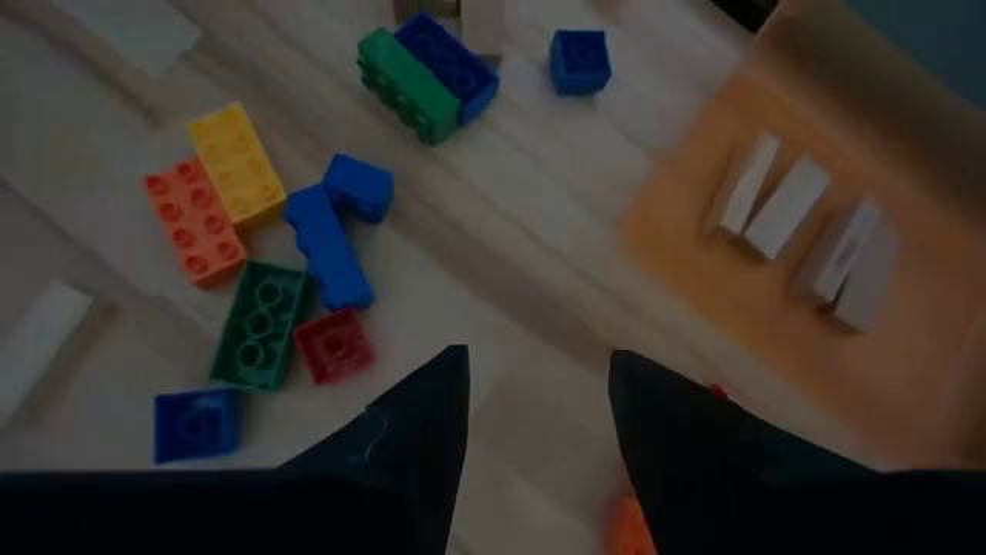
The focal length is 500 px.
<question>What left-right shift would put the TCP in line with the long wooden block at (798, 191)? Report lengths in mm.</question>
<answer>Roughly 181 mm to the right for the long wooden block at (798, 191).</answer>
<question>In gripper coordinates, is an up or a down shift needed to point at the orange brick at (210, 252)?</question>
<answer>In gripper coordinates, pointing straight at the orange brick at (210, 252) requires the gripper to move down.</answer>
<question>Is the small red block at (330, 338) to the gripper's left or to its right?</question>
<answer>Left, as far as I can tell.</answer>
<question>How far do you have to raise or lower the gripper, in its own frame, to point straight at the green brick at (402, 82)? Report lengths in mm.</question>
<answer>The up/down move of the end effector in its own frame that lines it up with the green brick at (402, 82) is 61 mm up.</answer>
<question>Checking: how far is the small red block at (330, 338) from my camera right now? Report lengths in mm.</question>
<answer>Close to 257 mm.</answer>
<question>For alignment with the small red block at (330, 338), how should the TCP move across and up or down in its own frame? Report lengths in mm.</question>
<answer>In the gripper frame, pointing the fingers straight at the small red block at (330, 338) calls for a shift of 97 mm to the left and 63 mm down.</answer>
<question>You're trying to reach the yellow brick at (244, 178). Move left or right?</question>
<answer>I'm going with left.</answer>
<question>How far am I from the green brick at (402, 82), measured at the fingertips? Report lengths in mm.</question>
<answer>Something like 220 mm.</answer>
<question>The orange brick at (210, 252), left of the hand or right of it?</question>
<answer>Easy: left.</answer>
